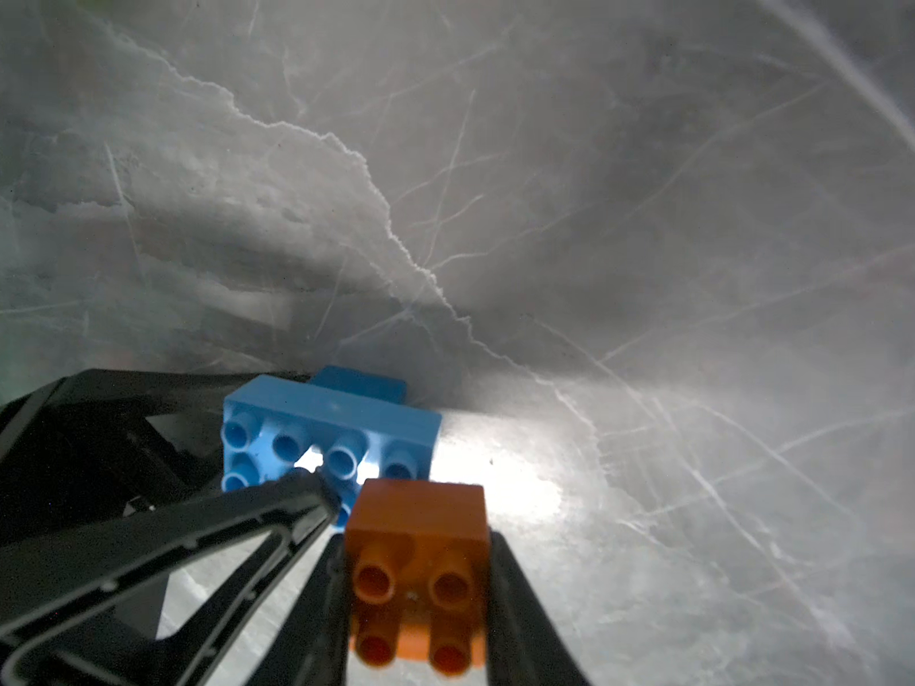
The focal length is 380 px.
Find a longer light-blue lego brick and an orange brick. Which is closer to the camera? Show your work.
Longer light-blue lego brick: at (283, 416), depth ≈ 11.4 cm
Orange brick: at (416, 526), depth ≈ 8.3 cm
Compare the depths: 8.3 < 11.4
Answer: orange brick
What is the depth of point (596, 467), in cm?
13.5
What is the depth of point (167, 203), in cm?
14.6
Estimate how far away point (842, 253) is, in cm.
10.8
